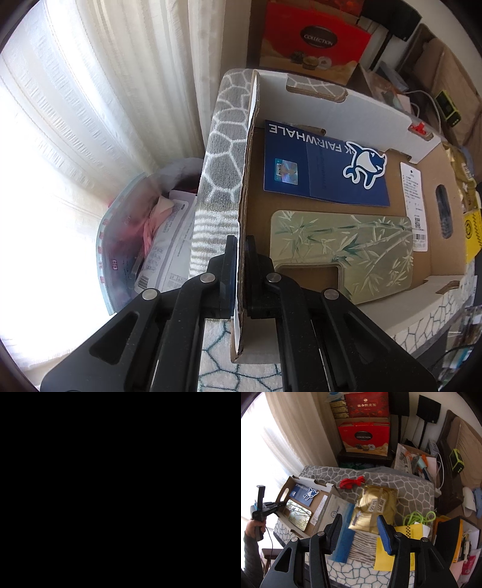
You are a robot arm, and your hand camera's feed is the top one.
Q: Say the depth of the blue Fairwhale booklet near (320,168). (Unit: metres) Leave out the unit.
A: 0.154
Q: Which is nearest the camera out of the spot at (254,343) and the cardboard box near (331,99)?
A: spot at (254,343)
Q: I'd like the distance from the camera to the spot at (317,245). (Unit: metres) Leave out the unit.
A: 0.126
Q: Give the depth of the spot at (251,311) relative to the camera. (Unit: metres) Leave out the unit.
A: 0.065
Q: From the camera, how far is the spot at (340,105)? (Unit: metres) Leave out the unit.
A: 0.131
Q: Could you tell me how far apart the bamboo-print board near (347,241) and the blue Fairwhale booklet near (320,168) really are? (Unit: metres) Leave out the unit.
A: 0.067
